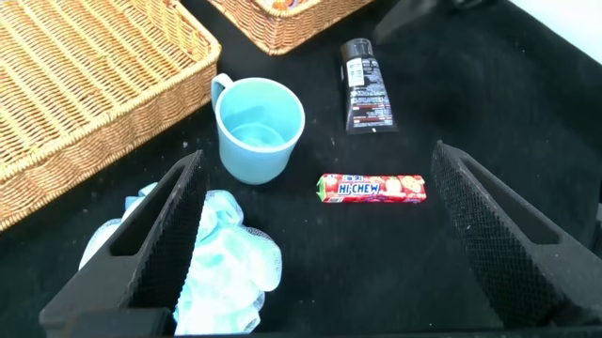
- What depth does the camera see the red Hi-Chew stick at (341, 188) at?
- 33.7 cm
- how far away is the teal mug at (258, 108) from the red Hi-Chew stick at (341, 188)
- 12.5 cm
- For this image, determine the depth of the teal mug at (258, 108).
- 31.4 cm
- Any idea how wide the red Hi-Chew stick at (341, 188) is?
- 2.8 cm
